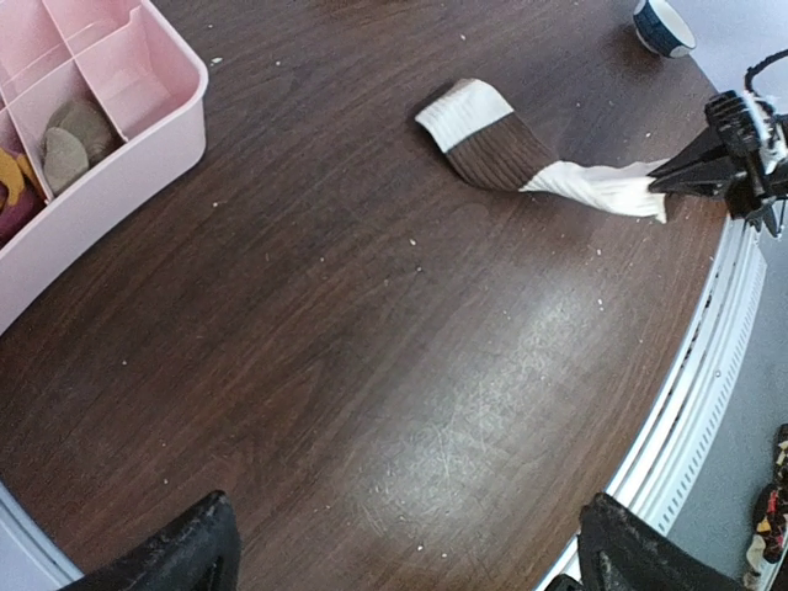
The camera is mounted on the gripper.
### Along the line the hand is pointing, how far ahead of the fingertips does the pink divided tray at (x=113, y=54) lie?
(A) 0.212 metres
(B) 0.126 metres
(A)

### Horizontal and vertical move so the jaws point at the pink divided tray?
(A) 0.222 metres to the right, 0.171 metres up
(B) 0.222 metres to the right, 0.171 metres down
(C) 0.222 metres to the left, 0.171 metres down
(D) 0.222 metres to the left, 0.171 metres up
(D)

